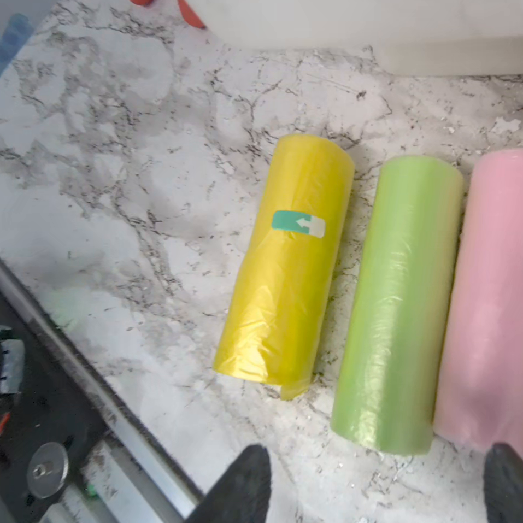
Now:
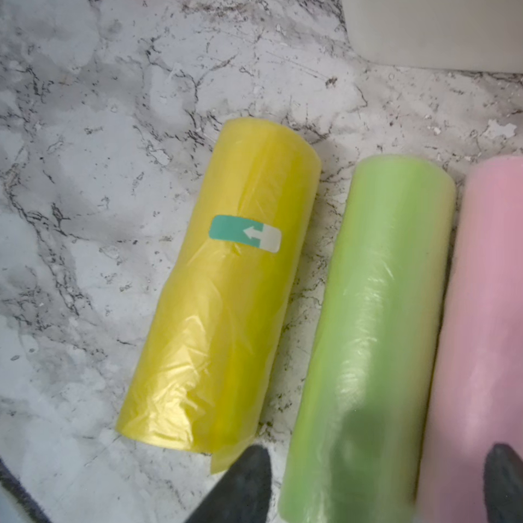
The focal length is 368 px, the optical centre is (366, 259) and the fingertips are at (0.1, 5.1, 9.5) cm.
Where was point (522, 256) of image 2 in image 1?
[514, 230]
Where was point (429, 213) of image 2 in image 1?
[440, 200]
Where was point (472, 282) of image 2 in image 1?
[475, 253]
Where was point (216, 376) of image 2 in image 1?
[281, 330]
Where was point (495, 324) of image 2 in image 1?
[493, 285]
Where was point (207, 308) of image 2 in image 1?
[273, 280]
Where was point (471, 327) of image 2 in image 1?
[474, 287]
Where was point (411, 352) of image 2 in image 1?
[428, 307]
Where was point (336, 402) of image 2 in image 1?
[370, 345]
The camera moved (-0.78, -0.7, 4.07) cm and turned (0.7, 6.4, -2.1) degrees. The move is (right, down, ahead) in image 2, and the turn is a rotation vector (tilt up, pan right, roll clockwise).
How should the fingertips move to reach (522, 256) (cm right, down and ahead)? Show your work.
In image 1: (514, 230)
Lens distortion: small
With the camera's turn undone = (514, 230) rotated by (-0.7, -6.4, 2.1) degrees = (469, 240)
Disparity in x = 469 - 522 = -53 px
Pixels from centre = 469 - 366 = 103 px
Depth = (focal length * move right - pixels from centre * move ahead) / disparity = (368 * (-0.78) - 103 * 4.07) / (-53) = (-287.04 - 419.21) / (-53) = -706.25 / (-53) = 13.3 cm
Right of the camera = (x - centre x) * depth / focal length = (522 - 366) * 13.3 / 368 = 5.6 cm
Down from the camera = (y - centre y) * depth / focal length = (256 - 259) * 13.3 / 368 = -0.1 cm
Offset = (right, down, depth) - fingertips = (5.6, -0.1, 13.3) - (0.1, 5.1, 9.5) = (5.5, -5.2, 3.8) cm
Between the fingers? no
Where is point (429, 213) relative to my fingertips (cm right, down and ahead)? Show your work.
In image 1: (440, 200)
Lens distortion: small
With the camera's turn undone = (440, 200) rotated by (-0.7, -6.4, 2.1) degrees = (400, 207)
Disparity in x = 400 - 429 = -29 px
Pixels from centre = 400 - 366 = 34 px
Depth = (focal length * move right - pixels from centre * move ahead) / disparity = (368 * (-0.78) - 34 * 4.07) / (-29) = (-287.04 - 138.38) / (-29) = -425.42 / (-29) = 14.7 cm
Right of the camera = (x - centre x) * depth / focal length = (429 - 366) * 14.7 / 368 = 2.5 cm
Down from the camera = (y - centre y) * depth / focal length = (213 - 259) * 14.7 / 368 = -1.8 cm
Offset = (right, down, depth) - fingertips = (2.5, -1.8, 14.7) - (0.1, 5.1, 9.5) = (2.4, -6.9, 5.2) cm
Between the fingers? no
